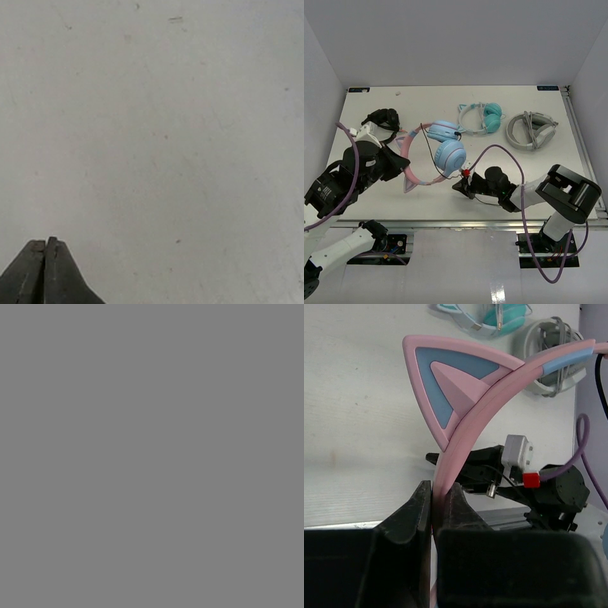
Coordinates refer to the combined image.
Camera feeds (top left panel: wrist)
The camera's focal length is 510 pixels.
Question: Which has the larger distance to the camera, pixel (132, 290) or pixel (74, 1)?
Answer: pixel (74, 1)

Question: Camera distance of pixel (264, 75), in millimetres? Just the number.
Answer: 230

Question: What distance is pixel (235, 93) from the camera at, in millimetres? Just the number.
Answer: 225

Question: depth from camera for pixel (75, 299)
In millimetres, please. Just the number.
Answer: 96

Question: depth of pixel (223, 73)
In millimetres, please. Just the number.
Answer: 229

